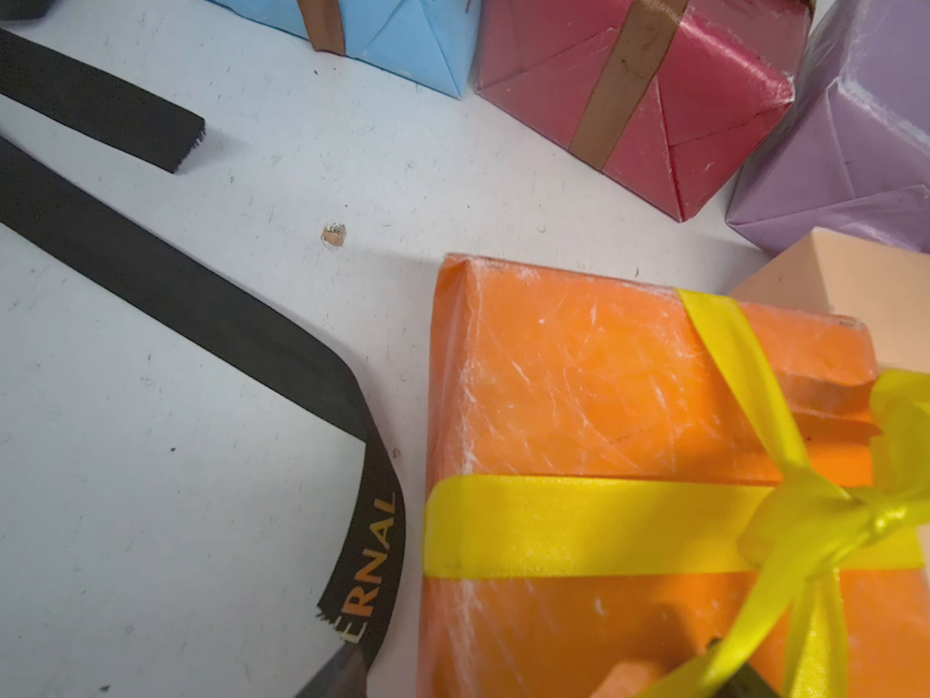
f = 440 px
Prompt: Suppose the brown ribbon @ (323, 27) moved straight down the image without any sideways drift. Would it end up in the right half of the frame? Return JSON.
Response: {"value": "no"}

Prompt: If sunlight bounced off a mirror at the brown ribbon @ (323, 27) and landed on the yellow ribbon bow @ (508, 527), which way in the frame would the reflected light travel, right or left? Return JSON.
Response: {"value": "right"}

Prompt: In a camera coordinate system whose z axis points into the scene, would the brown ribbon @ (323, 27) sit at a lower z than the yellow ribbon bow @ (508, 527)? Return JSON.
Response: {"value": "no"}

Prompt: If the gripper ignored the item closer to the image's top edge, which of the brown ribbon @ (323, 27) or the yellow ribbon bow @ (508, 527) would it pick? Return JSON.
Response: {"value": "the yellow ribbon bow"}

